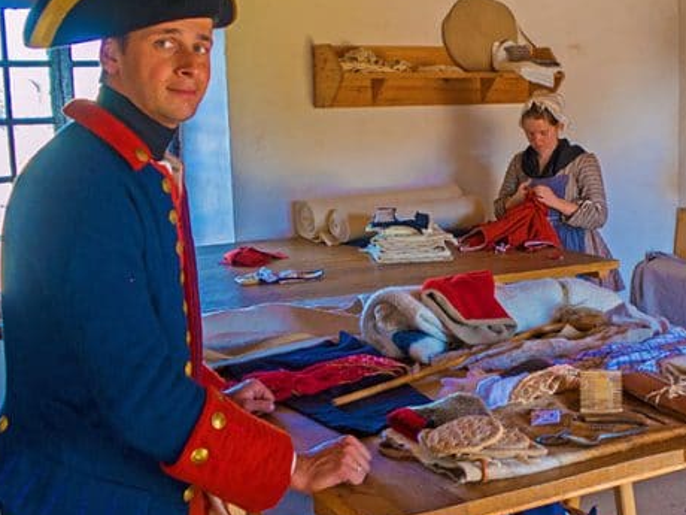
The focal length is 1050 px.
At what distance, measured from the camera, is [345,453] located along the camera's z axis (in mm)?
1556

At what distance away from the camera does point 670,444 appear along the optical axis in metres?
1.61

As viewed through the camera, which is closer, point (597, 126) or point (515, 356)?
point (515, 356)

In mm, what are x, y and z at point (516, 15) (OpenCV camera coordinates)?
(857, -1199, 5123)

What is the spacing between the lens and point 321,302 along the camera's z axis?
11.1 ft

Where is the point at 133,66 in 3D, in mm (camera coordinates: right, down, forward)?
(-299, -278, 1588)

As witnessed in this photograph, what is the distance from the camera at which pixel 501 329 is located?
7.33ft

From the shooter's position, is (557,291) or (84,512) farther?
(557,291)

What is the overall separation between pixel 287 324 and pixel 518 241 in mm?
1170

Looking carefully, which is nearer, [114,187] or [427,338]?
[114,187]

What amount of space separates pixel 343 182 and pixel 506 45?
1047mm

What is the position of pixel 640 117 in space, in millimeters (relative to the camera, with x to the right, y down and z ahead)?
(1592, -754, 5479)

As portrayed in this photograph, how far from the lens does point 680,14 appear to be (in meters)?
5.49

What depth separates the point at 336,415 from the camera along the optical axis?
1.86 m

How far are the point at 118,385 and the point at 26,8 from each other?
10.7 feet

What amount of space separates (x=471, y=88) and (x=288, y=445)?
372 cm

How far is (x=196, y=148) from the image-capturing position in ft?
15.0

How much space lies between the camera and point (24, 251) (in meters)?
1.53

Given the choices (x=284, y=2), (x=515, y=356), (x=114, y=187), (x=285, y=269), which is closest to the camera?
(x=114, y=187)

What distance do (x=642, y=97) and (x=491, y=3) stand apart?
3.45 feet

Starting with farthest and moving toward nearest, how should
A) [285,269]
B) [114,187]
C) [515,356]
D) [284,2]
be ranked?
[284,2] → [285,269] → [515,356] → [114,187]

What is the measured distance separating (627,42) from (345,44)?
163 centimetres

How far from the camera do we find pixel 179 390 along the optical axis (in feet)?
4.85
